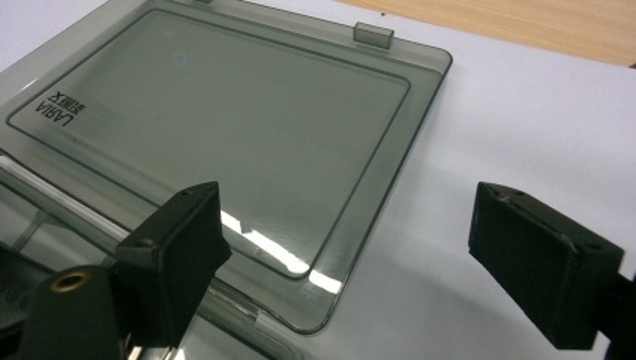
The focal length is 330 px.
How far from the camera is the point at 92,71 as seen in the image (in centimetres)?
19.5

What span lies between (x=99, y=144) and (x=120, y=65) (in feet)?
0.180

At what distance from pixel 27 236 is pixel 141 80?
9.7 centimetres

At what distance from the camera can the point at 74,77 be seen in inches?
7.72

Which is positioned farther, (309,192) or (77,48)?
(77,48)

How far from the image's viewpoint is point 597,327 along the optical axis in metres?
0.064

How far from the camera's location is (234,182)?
148 mm

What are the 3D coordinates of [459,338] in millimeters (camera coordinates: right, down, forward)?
(49, 55, 112)

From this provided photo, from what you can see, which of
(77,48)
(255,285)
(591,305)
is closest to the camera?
(591,305)

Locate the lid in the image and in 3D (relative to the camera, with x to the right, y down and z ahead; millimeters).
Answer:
[225, 119], at (-46, -30, 164)

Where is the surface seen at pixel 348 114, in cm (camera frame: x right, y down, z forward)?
(1.5, -3.1, 15.5)

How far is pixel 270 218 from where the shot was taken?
0.138m

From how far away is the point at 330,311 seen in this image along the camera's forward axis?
0.122 metres

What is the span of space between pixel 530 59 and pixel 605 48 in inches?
2.44

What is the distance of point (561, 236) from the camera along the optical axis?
0.214 feet

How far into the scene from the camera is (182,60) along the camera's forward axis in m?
0.186

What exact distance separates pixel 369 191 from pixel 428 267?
38 millimetres

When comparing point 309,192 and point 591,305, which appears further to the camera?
point 309,192
